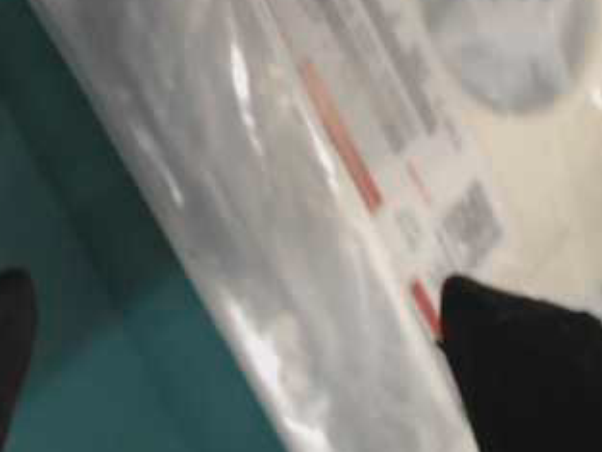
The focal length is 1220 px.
Q1. Which of the point at <299, 68> and the point at <524, 52> is at the greater distance from the camera?
A1. The point at <524, 52>

Q2. Let me know the depth of the point at <31, 226>. I need it in centimeters.
A2. Roughly 18.5 cm

Q3. Camera distance of the point at <472, 129> (centimeters)?
A3. Roughly 25.4 cm

Q4. i need the depth for the point at <518, 149>
I need it in centimeters.
A4. Roughly 26.4 cm

Q5. Tell me the distance from the camera to the point at <52, 18>. I need it in centimeters.
A5. Roughly 18.7 cm

Q6. What's the distance from my viewpoint to the point at <318, 133> (centimeters)?
A6. Roughly 22.1 cm

Q7. Measure the straight-line distance from the point at <52, 18> to the point at <472, 129>. I need it in centimeters.
A7. Roughly 10.0 cm

